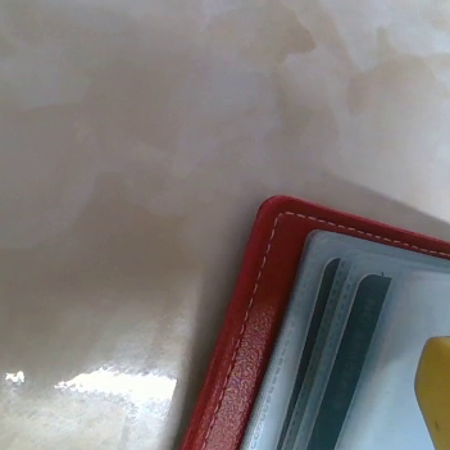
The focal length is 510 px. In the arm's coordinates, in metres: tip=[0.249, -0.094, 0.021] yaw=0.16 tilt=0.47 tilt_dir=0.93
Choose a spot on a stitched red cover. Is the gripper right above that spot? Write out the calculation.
Stitched red cover: pixel (283, 222)
Where the gripper would land: (147, 331)
Error right in the image ≈ 0.028 m
Error up in the image ≈ 0.023 m
Image right, in the arm's axes = (cos(yaw), sin(yaw)) = (cos(0.16), sin(0.16)) = (0.987, 0.159)
Image up, in the arm's axes = (-sin(yaw), cos(yaw)) = (-0.159, 0.987)
Move = error right * image right + error up * image up = 0.028 * (0.987, 0.159) + 0.023 * (-0.159, 0.987) = (0.024, 0.027) m
Target = tip + move = (0.249, -0.094) + (0.024, 0.027) = (0.273, -0.067) m
Length of the move = sqrt(0.024^2 + 0.027^2) = 0.036 m
Lined up (within 0.02 m)? 0.036 >= 0.02, so no
